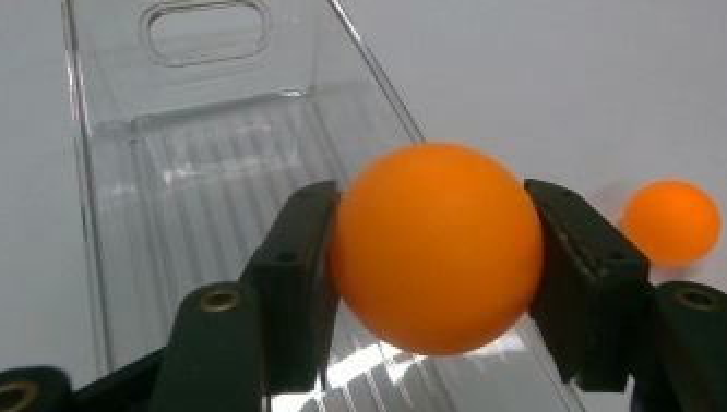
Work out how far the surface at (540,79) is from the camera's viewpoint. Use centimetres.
Its depth is about 29.4 cm.
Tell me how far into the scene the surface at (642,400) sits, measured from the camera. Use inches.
The camera is 2.4 in from the surface at (642,400).
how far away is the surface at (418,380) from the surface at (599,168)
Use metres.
About 0.159 m.
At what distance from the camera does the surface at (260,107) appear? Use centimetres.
Roughly 25.3 cm.
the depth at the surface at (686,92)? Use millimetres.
Roughly 305 mm from the viewpoint.
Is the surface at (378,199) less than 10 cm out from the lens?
Yes
